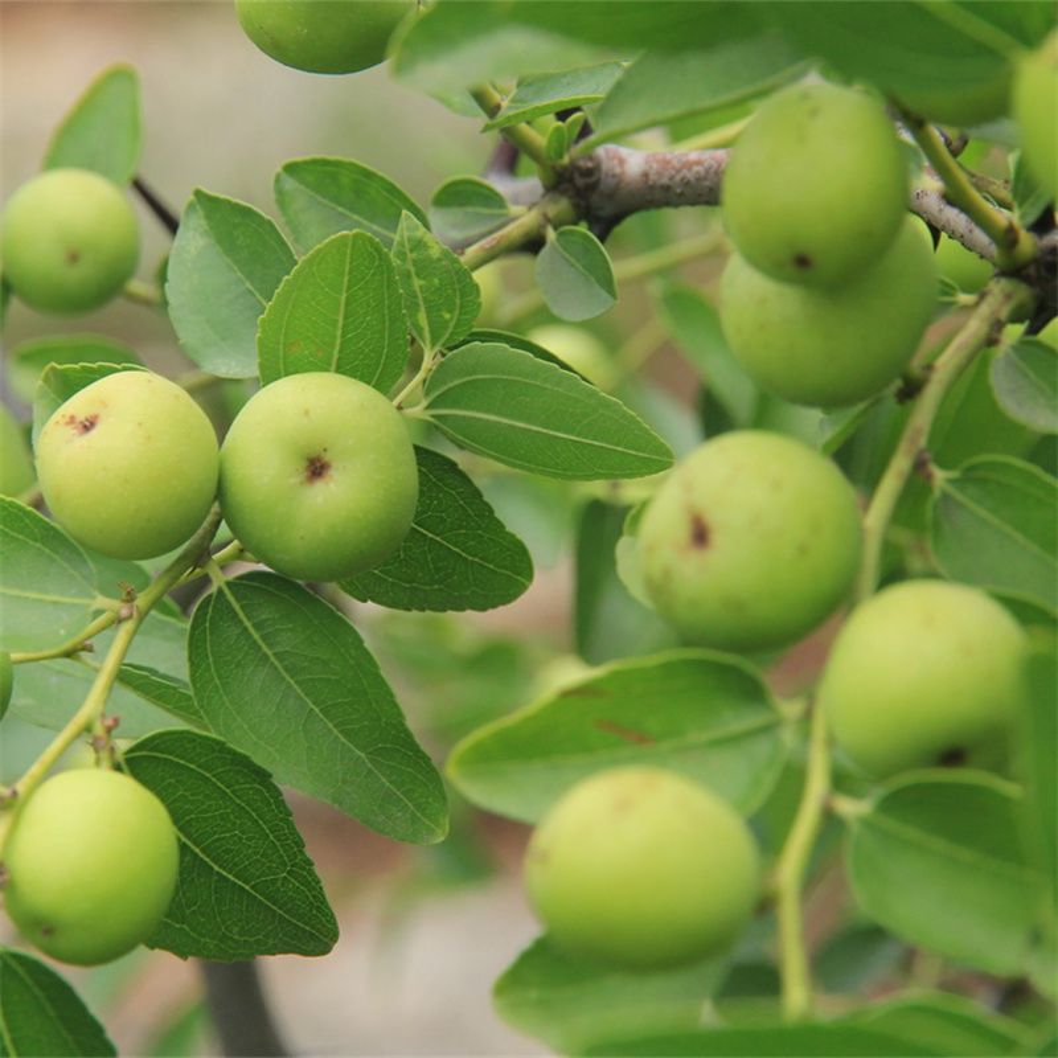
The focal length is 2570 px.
* **the surface at (1032, 753) z distance from camera:** 26.3 centimeters
* **the green stem at (925, 419) distance to camera:** 31.2 centimeters
* **distance from camera to the green leaf at (631, 730):** 29.1 centimeters
* **depth reading for the yellowish-green fruit at (642, 870):** 25.9 centimeters
* **estimated depth of the surface at (578, 874):** 26.1 centimeters
* **the surface at (357, 17) camera range:** 36.3 centimeters
* **camera-to-surface at (275, 675) distance:** 36.1 centimeters
* **Distance (the green stem at (925, 419), the yellowish-green fruit at (642, 870)):** 8.0 centimeters
